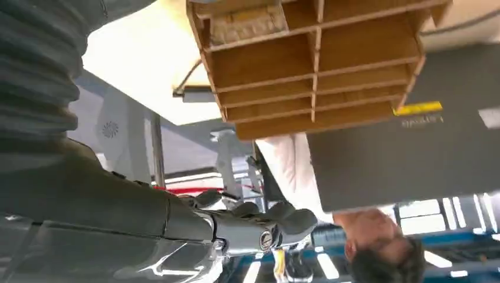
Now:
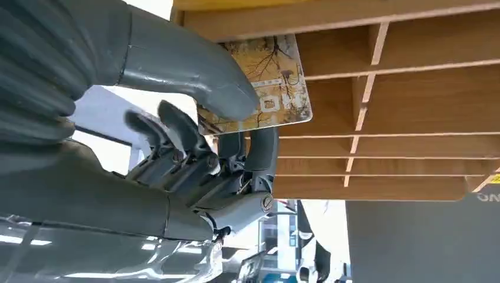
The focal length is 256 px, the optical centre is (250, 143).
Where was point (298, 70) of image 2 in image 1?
[276, 22]
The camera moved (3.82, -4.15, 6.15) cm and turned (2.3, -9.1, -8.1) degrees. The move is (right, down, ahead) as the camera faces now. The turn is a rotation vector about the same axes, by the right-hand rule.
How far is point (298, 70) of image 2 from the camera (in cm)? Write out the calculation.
Match in image 1: (276, 22)
Lens distortion: small
Without the rotation = (276, 22) rotated by (-2.3, 9.1, 8.1) degrees = (334, 38)
Disparity in x = 334 - 298 = 36 px
Pixels from centre = 334 - 250 = 84 px
Depth = (focal length × move right - pixels from centre × move ahead) / disparity = (256 × 3.82 - 84 × 6.15) / 36 = (977.92 - 516.6) / 36 = 461.32 / 36 = 12.8 cm
